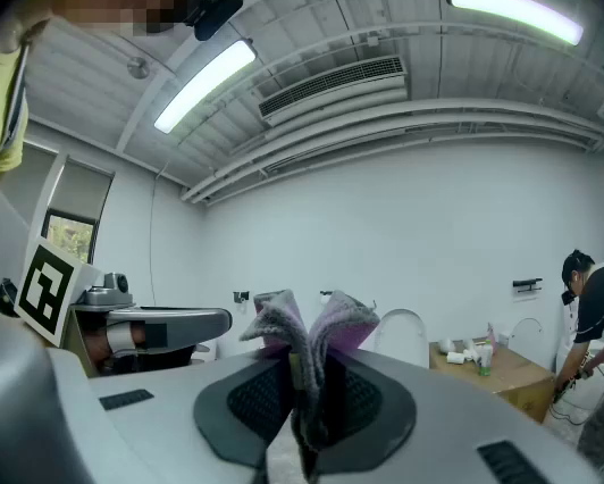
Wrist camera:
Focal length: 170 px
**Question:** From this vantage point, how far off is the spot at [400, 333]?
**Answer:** The z-distance from the camera to the spot at [400, 333] is 0.95 m.

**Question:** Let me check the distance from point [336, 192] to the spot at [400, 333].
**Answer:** Straight-line distance, point [336, 192] to the spot at [400, 333]: 1.40 m.

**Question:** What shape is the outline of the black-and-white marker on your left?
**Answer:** The marker has a square outline.

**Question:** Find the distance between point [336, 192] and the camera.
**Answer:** In this image, the depth of point [336, 192] is roughly 1.74 m.

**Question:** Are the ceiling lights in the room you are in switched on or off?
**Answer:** The ceiling lights are switched on.

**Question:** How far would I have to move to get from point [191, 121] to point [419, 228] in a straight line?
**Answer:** A straight line from point [191, 121] to point [419, 228] would be 2.57 m long.

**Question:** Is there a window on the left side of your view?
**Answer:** Yes, there is a window in the wall on the left.

